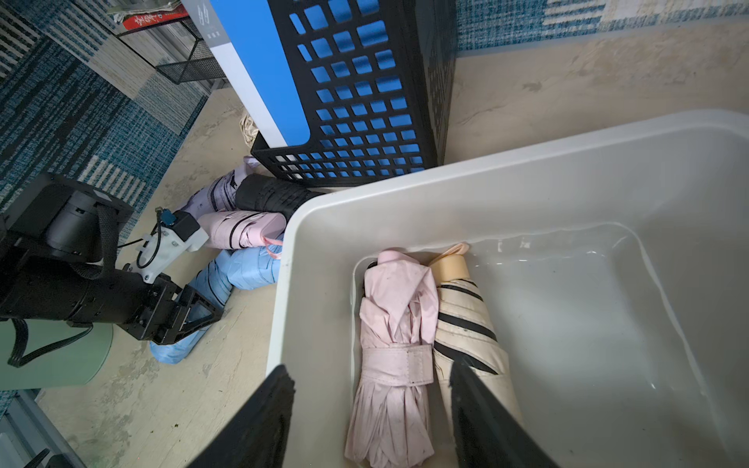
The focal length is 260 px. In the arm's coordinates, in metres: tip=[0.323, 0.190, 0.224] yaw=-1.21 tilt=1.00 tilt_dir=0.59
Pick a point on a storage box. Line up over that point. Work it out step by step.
Storage box: at (602, 221)
Going straight down, the gripper lands at: (437, 384)
Gap right in the image: about 0.164 m
Gap up in the image: about 0.122 m
Image right, in the arm's axes = (cos(yaw), sin(yaw)) = (cos(-1.21), sin(-1.21)) = (0.353, -0.936)
Image up, in the arm's axes = (-sin(yaw), cos(yaw)) = (0.936, 0.353)
Move = gap right * image right + gap up * image up = 0.164 * (0.353, -0.936) + 0.122 * (0.936, 0.353) = (0.172, -0.110) m
New position = tip + move = (0.323, 0.190) + (0.172, -0.110) = (0.495, 0.080) m
Distance to move = sqrt(0.172^2 + (-0.110)^2) = 0.204 m
Lined up before moving (within 0.02 m)? 0.204 >= 0.02, so no
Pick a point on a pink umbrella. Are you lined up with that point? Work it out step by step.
Pink umbrella: at (388, 428)
Going straight down, the gripper lands at: (437, 384)
Gap right in the image: about -0.042 m
Gap up in the image: about -0.031 m
Image right, in the arm's axes = (cos(yaw), sin(yaw)) = (cos(-1.21), sin(-1.21)) = (0.353, -0.936)
Image up, in the arm's axes = (-sin(yaw), cos(yaw)) = (0.936, 0.353)
Move = gap right * image right + gap up * image up = -0.042 * (0.353, -0.936) + (-0.031) * (0.936, 0.353) = (-0.044, 0.028) m
New position = tip + move = (0.323, 0.190) + (-0.044, 0.028) = (0.279, 0.218) m
Distance to move = sqrt((-0.044)^2 + 0.028^2) = 0.052 m
Lined up (within 0.02 m)? 0.052 >= 0.02, so no
